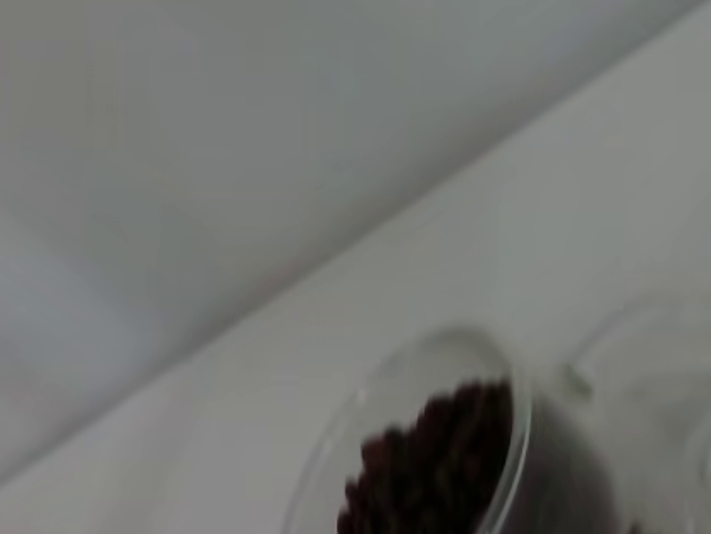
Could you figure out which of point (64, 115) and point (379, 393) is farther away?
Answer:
point (64, 115)
